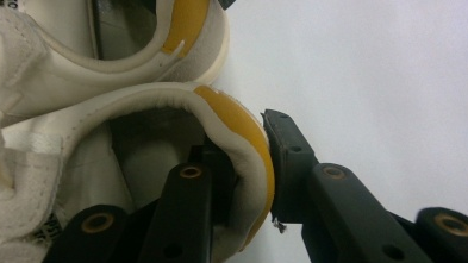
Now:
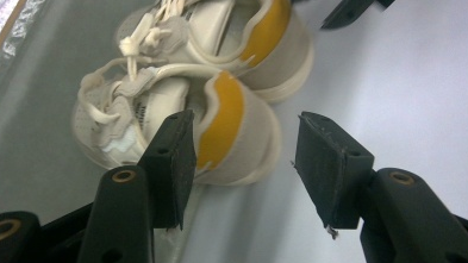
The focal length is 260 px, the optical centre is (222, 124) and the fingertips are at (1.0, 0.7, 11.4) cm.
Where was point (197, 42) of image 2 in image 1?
[65, 47]
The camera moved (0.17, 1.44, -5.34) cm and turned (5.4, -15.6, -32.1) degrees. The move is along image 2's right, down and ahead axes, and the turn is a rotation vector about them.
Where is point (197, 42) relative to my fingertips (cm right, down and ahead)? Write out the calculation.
Match in image 1: (65, 47)
Lens distortion: small
With the camera's turn undone = (65, 47) rotated by (-5.4, 15.6, 32.1) degrees = (198, 33)
Shift in y = 33 − 42 = -9 px, too small to triangulate
Depth ≈ 14.9 cm
Right of the camera = (x − centre x) × depth ÷ focal length = (197 − 222) × 14.9 ÷ 260 = -1.4 cm
Down from the camera = (y − centre y) × depth ÷ focal length = (42 − 124) × 14.9 ÷ 260 = -4.7 cm
From the fingertips = (right, down, depth) − fingertips = (-1.4, -4.7, 14.9) − (1.0, 0.7, 11.4) = (-2.4, -5.4, 3.5) cm
Would closing now pinch that exact spot? no
